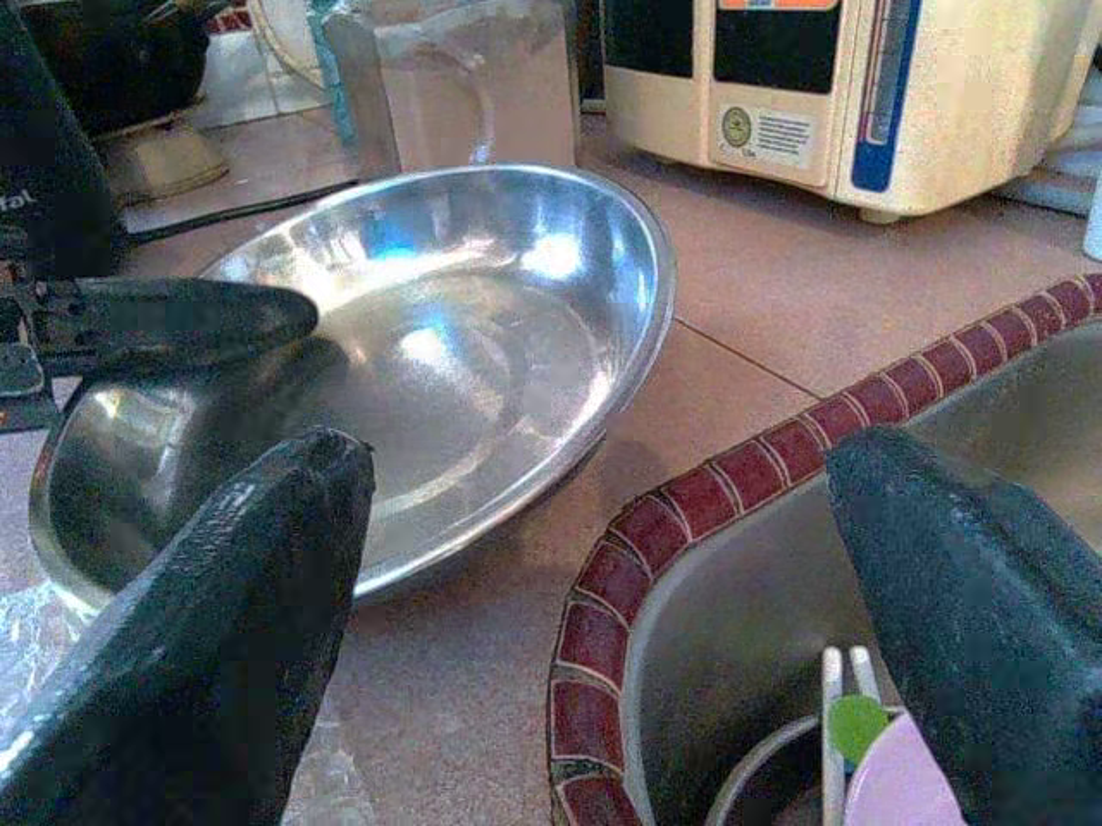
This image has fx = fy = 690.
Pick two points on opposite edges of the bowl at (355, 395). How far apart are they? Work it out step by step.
Real size ≈ 16.7 cm
Edge pixels: (40, 561), (664, 234)
Apparent size = √((664 − 40)² + (561 − 234)²) = 704 px
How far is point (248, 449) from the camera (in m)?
0.215
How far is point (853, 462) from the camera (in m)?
0.090
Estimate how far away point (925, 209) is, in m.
0.291
